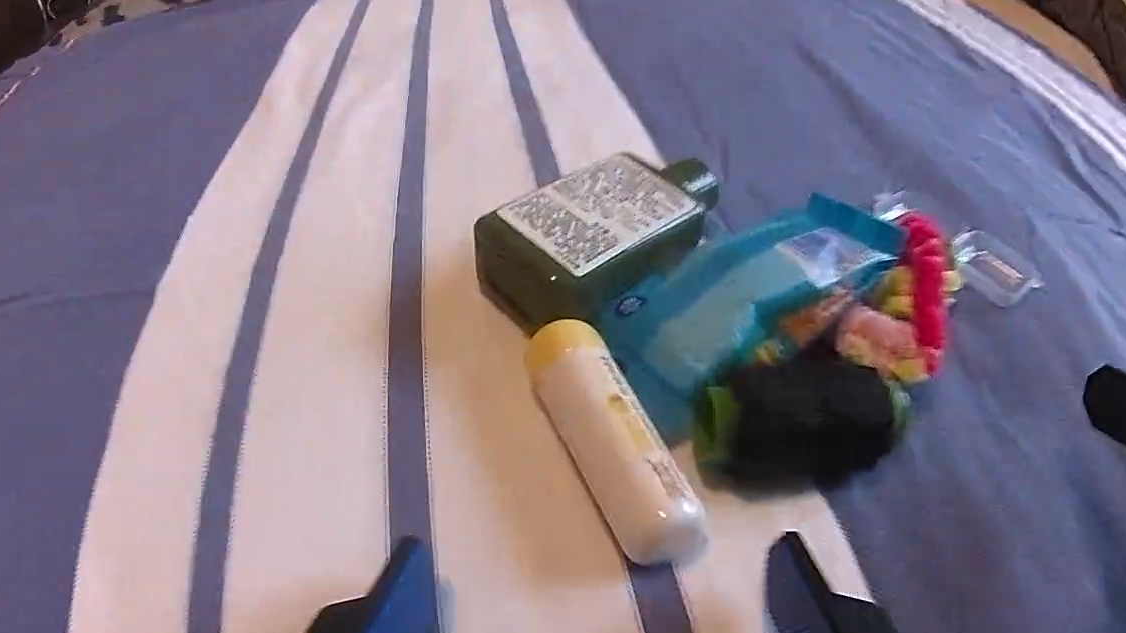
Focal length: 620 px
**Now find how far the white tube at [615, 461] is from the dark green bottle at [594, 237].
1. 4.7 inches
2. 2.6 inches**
2.

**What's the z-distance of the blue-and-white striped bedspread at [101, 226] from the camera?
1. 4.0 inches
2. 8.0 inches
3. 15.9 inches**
2.

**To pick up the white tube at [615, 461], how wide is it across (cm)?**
1.9 centimeters

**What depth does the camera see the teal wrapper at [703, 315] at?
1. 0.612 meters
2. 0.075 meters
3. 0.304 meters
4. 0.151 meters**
4.

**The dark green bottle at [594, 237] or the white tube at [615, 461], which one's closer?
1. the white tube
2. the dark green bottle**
1.

